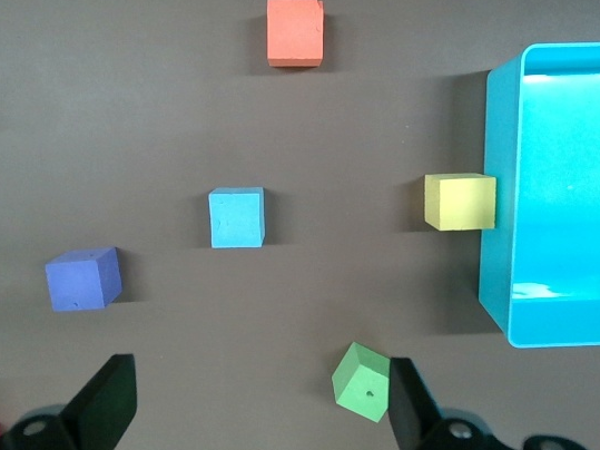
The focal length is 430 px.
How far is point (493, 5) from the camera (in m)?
0.504
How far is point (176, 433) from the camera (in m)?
0.602
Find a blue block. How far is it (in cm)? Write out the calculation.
Position in the image: (85, 275)
Edges: (79, 249), (89, 309)
Span in the image = sqrt((89 - 79)^2 + (309 - 249)^2) = 61 px
Physical span: about 7.6 cm
Distance = focal length * physical span / span in the image = 430 * 7.6 / 61 = 53.6 cm
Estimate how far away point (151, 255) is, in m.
0.557
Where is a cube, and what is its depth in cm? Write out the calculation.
Position in the image: (360, 380)
Edges: (350, 410), (378, 353)
Span in the image = sqrt((378 - 350)^2 + (410 - 353)^2) = 64 px
Physical span: about 8.0 cm
Distance = focal length * physical span / span in the image = 430 * 8.0 / 64 = 53.8 cm
